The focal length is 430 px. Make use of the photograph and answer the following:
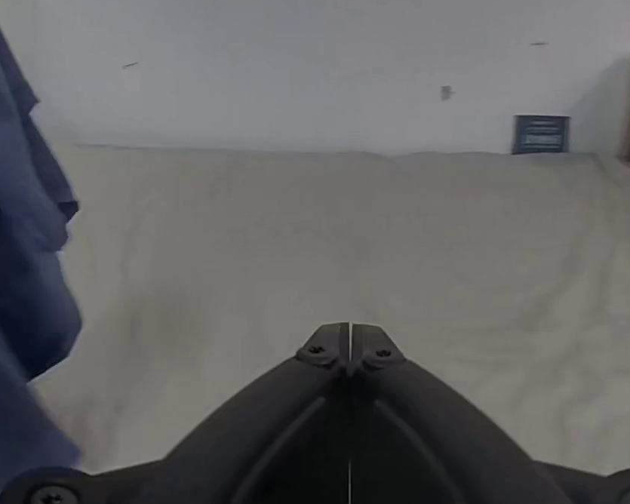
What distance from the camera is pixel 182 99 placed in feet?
4.01

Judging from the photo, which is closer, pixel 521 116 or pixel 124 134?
pixel 521 116

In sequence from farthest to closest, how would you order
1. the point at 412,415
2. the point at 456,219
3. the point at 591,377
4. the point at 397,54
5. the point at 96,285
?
the point at 397,54, the point at 456,219, the point at 96,285, the point at 591,377, the point at 412,415

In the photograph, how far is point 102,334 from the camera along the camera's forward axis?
19.77 inches

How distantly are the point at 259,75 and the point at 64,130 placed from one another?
2.528 feet

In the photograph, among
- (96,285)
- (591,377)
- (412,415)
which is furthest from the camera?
(96,285)

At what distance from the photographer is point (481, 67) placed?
1.06 meters

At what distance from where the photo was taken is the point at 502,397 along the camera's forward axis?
1.353ft

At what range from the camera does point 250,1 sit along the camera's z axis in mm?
1060

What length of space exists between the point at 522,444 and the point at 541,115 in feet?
3.46

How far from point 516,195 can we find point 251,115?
0.78 meters

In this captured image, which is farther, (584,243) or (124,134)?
(124,134)

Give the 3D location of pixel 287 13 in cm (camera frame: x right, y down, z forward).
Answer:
(-8.5, -65.5, 106.5)

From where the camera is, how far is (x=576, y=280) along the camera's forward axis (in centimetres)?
55.5

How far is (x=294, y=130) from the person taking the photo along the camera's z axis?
1.22 m

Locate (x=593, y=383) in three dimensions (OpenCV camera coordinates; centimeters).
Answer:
(28.9, 16.0, 39.3)

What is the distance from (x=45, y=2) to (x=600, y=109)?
1.89 m

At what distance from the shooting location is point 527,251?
2.126ft

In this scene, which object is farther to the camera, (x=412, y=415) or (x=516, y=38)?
(x=516, y=38)

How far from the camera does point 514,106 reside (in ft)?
3.62

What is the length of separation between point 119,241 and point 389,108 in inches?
32.11

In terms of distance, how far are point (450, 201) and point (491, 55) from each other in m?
0.53

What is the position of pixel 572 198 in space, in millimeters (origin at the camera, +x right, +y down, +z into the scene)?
(548, -90, 807)
